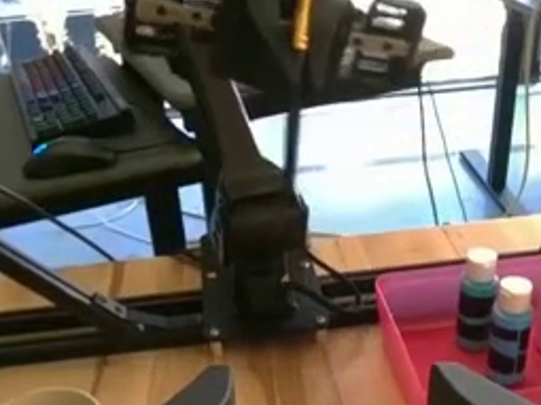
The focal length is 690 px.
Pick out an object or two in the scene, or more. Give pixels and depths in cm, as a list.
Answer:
- keyboard (71, 96): 111.7 cm

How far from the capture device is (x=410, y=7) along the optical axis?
42.7 centimetres

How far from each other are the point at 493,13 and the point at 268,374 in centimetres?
330.5

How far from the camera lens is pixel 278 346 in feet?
2.22

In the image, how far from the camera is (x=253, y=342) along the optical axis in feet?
2.25

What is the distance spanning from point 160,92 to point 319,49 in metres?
0.66

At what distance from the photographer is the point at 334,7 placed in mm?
401

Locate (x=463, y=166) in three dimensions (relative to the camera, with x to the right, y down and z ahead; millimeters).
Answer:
(828, -150, 2972)

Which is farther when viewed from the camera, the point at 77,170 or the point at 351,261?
the point at 77,170

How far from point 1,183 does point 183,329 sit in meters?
0.38

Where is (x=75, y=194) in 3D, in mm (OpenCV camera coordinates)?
(-253, -10, 905)

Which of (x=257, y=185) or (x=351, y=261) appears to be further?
(x=351, y=261)

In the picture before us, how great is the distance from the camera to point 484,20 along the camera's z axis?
358.0cm

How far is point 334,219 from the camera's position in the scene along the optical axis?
2.65m

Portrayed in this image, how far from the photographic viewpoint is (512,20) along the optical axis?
2.49 metres

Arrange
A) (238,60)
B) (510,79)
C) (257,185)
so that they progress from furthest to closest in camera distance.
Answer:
(510,79), (257,185), (238,60)

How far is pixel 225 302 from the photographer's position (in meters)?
0.70

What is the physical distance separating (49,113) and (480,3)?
9.741 feet
